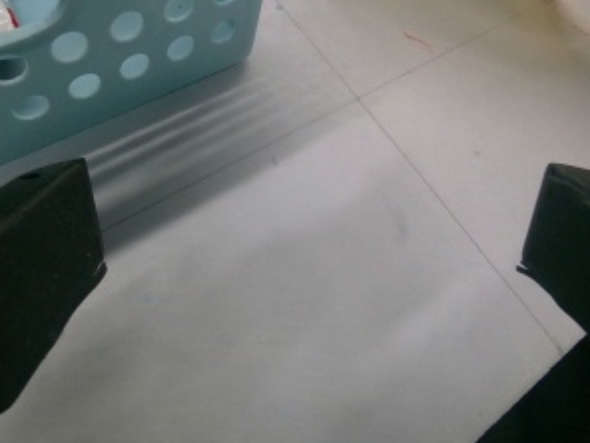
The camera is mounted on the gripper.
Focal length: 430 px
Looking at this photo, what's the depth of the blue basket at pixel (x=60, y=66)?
About 10.7 centimetres.
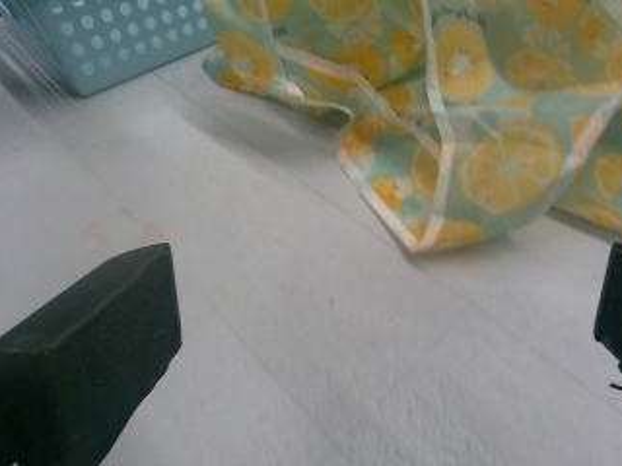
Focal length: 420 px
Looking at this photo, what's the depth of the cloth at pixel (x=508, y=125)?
About 21.1 centimetres.
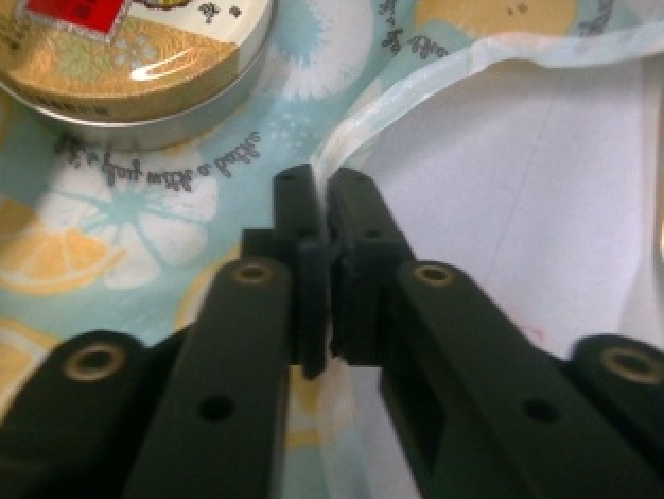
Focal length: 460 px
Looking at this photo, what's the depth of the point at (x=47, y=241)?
About 9.8 centimetres.
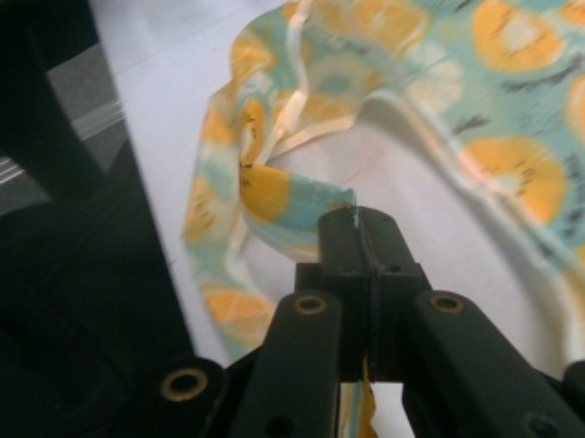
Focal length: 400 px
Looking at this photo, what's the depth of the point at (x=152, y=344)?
About 21.6 centimetres.
